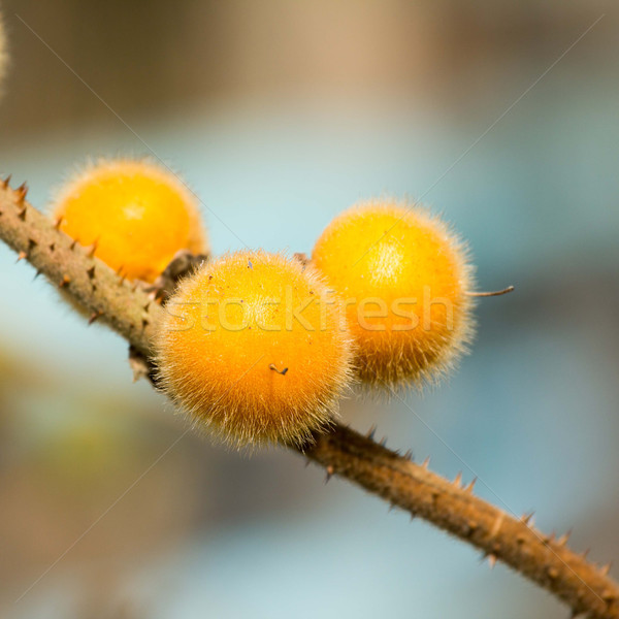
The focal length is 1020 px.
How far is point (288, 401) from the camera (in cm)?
13.2
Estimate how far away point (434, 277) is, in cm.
14.9
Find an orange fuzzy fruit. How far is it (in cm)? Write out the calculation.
Position in the image: (254, 350)
Endpoints: (186, 280), (326, 424)
Size in the image = √((326 − 186)² + (424 − 280)²) = 201 px
Actual size ≈ 2.6 cm
Distance = focal length × actual size / size in the image = 1020 × 2.6 / 201 = 13.2 cm
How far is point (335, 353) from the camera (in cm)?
13.3
